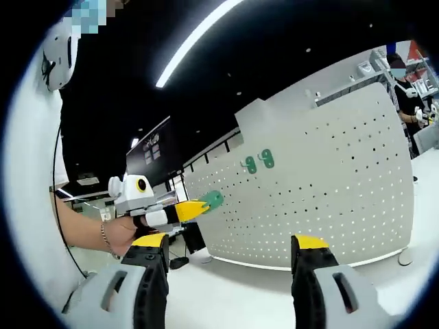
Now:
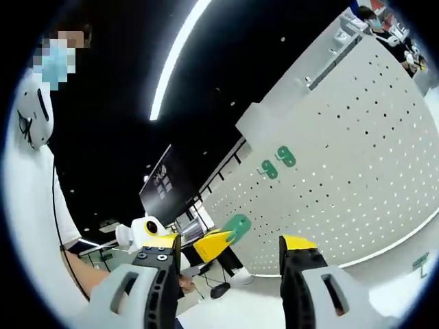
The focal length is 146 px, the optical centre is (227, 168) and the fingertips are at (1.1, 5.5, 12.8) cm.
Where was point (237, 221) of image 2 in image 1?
[213, 196]
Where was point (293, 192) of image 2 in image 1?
[266, 190]
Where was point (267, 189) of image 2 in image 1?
[244, 181]
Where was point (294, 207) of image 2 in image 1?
[265, 203]
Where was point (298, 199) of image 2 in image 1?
[270, 197]
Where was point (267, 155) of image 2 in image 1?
[252, 152]
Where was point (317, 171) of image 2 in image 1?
[292, 178]
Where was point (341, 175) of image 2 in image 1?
[316, 186]
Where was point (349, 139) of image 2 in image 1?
[334, 159]
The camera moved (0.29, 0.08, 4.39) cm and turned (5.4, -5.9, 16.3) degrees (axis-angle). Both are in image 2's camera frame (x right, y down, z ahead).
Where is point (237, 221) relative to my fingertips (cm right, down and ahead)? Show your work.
In image 1: (213, 196)
Lens distortion: too large to triangulate
Estimated depth ≈ 14.7 cm
Right of the camera ≈ 1.1 cm
Down from the camera ≈ 5.7 cm
From the fingertips = (right, down, depth) − fingertips = (1.1, 5.7, 14.7) − (1.1, 5.5, 12.8) = (0.0, 0.2, 1.9) cm
Would the fingertips close on that exact spot? no
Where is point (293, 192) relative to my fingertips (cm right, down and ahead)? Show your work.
In image 1: (266, 190)
Lens distortion: small
With the camera's turn undone = (266, 190) rotated by (-5.4, 5.9, -16.3) degrees = (290, 190)
Disparity in x = 290 − 293 = -3 px, too small to triangulate
Estimated depth ≈ 27.9 cm
Right of the camera ≈ 13.8 cm
Down from the camera ≈ 5.1 cm
From the fingertips = (right, down, depth) − fingertips = (13.8, 5.1, 27.9) − (1.1, 5.5, 12.8) = (12.7, -0.4, 15.1) cm
Would the fingertips close on that exact spot? no
